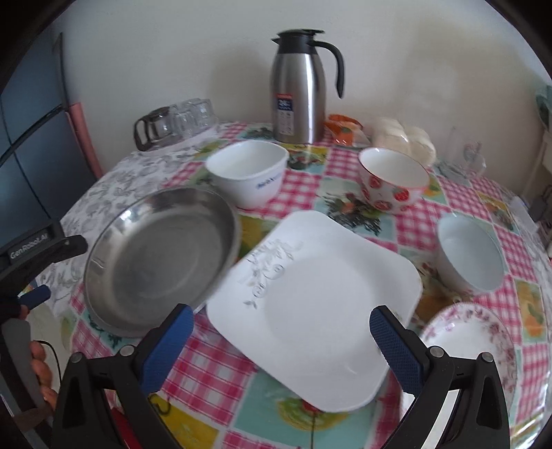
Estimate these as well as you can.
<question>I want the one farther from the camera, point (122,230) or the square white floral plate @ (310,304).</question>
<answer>Point (122,230).</answer>
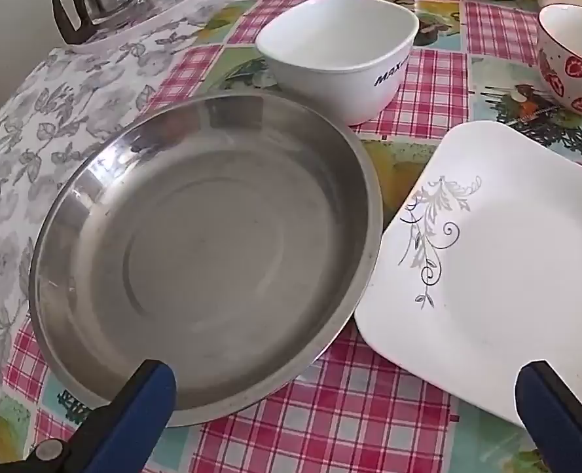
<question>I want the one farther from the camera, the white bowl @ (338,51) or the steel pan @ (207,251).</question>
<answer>The white bowl.</answer>
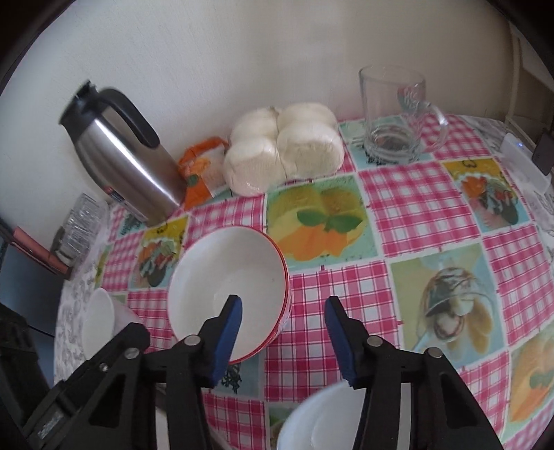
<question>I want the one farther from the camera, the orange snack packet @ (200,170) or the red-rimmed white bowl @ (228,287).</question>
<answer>The orange snack packet.</answer>
